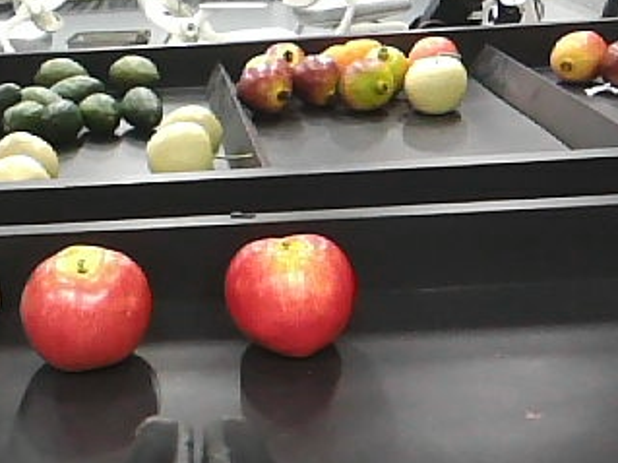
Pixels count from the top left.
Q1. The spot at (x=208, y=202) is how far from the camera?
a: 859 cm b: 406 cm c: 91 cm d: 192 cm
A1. c: 91 cm

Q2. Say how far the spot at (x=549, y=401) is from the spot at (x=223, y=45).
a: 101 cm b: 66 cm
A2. a: 101 cm

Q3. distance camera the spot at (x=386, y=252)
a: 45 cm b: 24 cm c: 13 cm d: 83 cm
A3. d: 83 cm

